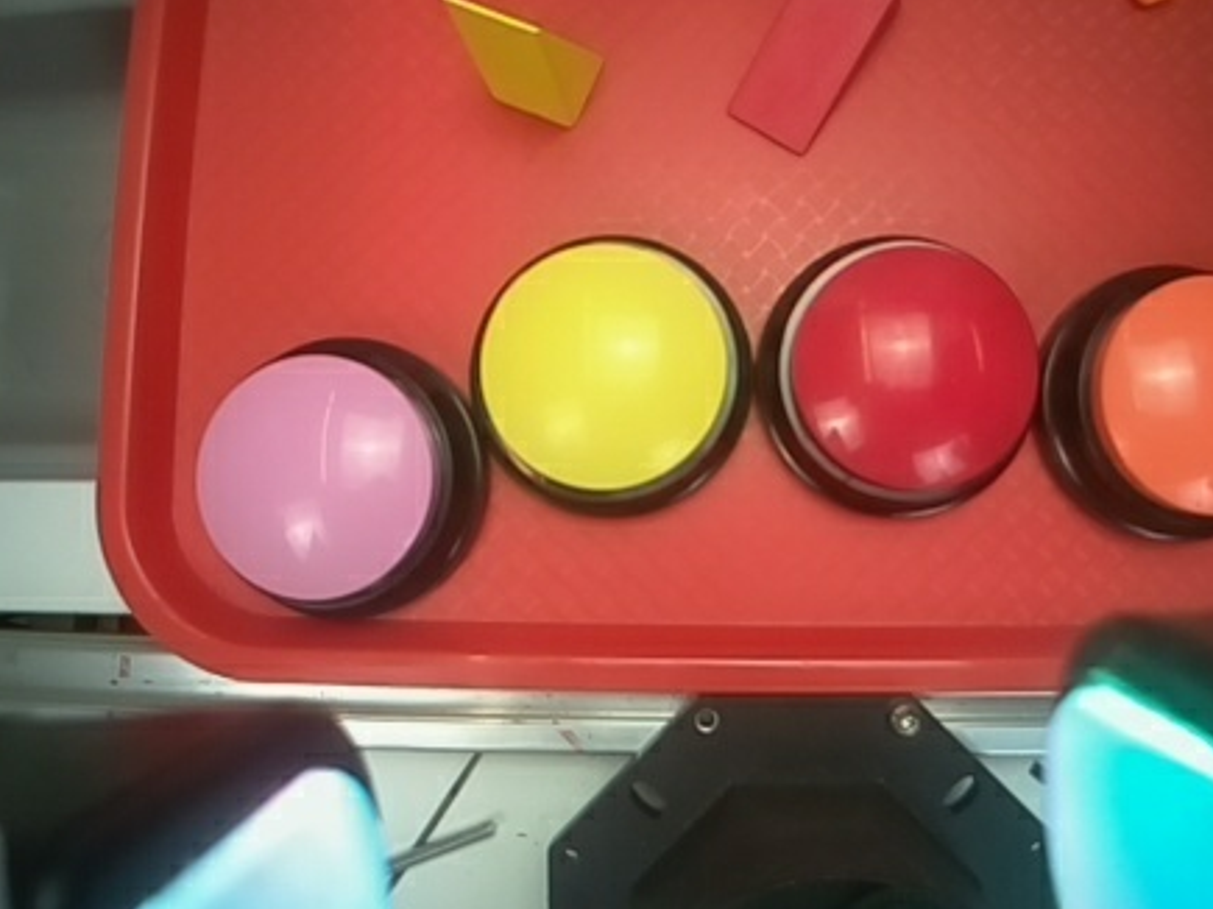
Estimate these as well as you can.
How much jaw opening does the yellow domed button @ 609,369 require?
About 7.8 cm.
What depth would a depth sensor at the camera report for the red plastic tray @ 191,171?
About 29.7 cm.
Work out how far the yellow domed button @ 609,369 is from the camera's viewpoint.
About 26.1 cm.
